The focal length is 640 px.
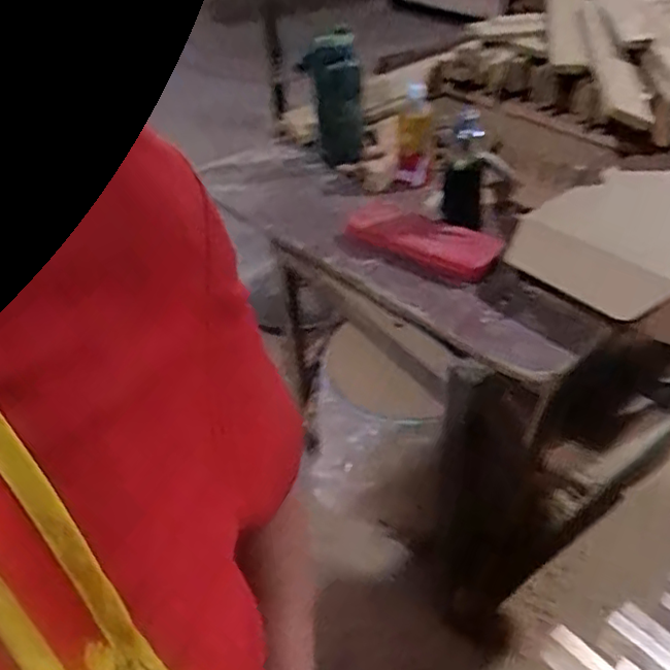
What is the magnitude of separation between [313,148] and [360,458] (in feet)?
2.47

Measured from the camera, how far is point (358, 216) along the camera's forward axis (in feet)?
4.00

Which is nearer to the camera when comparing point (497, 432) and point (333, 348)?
point (333, 348)

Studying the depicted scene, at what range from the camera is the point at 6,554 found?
0.564ft

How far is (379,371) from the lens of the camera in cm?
115.2

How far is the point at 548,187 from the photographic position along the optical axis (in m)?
1.32

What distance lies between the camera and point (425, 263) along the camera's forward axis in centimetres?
107.3

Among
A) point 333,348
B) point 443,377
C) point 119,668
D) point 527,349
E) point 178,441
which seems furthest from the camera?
point 333,348

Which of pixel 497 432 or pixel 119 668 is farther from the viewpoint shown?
pixel 497 432

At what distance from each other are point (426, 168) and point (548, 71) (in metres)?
0.29

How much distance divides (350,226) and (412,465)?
1.503 feet

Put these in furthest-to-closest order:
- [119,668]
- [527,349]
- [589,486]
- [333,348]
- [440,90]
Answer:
1. [440,90]
2. [589,486]
3. [333,348]
4. [527,349]
5. [119,668]

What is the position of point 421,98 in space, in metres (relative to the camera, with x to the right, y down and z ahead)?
(0.164, -0.451, 1.228)

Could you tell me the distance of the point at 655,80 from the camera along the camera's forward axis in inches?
44.91

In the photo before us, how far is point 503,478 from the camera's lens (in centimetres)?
139.2

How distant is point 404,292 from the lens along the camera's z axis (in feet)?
3.29

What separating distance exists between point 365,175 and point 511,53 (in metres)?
0.45

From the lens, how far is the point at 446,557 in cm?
146.5

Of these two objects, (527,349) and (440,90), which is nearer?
(527,349)

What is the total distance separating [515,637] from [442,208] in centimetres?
90.7

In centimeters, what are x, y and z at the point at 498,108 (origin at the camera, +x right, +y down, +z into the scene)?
(35.8, -49.5, 141.0)

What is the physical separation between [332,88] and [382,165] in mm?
193

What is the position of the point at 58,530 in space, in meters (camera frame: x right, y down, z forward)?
(-0.077, 0.055, 0.180)
